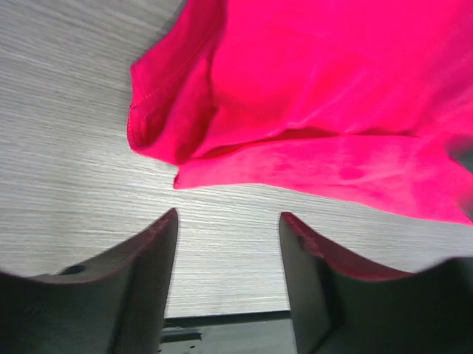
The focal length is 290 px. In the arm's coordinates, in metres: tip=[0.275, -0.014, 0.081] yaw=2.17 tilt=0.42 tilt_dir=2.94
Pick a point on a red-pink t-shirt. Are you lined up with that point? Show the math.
Red-pink t-shirt: pixel (334, 99)
Going straight down, the gripper lands at: (210, 171)
Gap right in the picture ≈ 0.087 m
Gap up in the picture ≈ 0.036 m
Picture right, in the arm's axes = (cos(yaw), sin(yaw)) = (cos(2.17), sin(2.17)) = (-0.564, 0.826)
Picture up, in the arm's axes = (-sin(yaw), cos(yaw)) = (-0.826, -0.564)
Move = gap right × picture right + gap up × picture up = 0.087 × (-0.564, 0.826) + 0.036 × (-0.826, -0.564) = (-0.079, 0.052) m
New position = tip + move = (0.275, -0.014) + (-0.079, 0.052) = (0.196, 0.038) m
Distance to move = √((-0.079)² + 0.052²) = 0.095 m
Lined up (within 0.02 m)? 0.095 ≥ 0.02, so no
